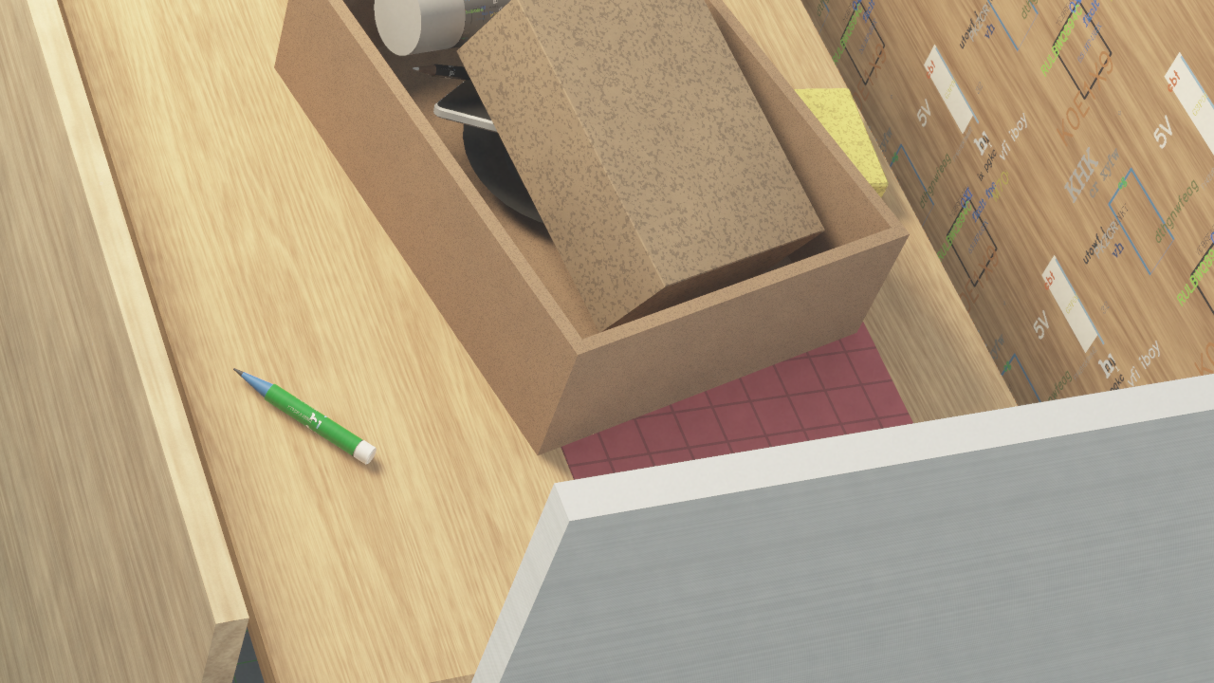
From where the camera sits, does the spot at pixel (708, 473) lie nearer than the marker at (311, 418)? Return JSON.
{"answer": true}
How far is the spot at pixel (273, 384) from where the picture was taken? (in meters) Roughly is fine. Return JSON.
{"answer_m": 1.7}
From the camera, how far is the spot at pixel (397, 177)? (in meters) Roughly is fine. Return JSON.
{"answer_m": 1.8}
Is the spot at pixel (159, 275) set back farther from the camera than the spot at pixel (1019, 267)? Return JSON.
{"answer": false}
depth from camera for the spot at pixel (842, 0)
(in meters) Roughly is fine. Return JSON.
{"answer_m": 2.7}
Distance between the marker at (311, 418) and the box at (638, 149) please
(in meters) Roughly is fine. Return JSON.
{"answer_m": 0.3}
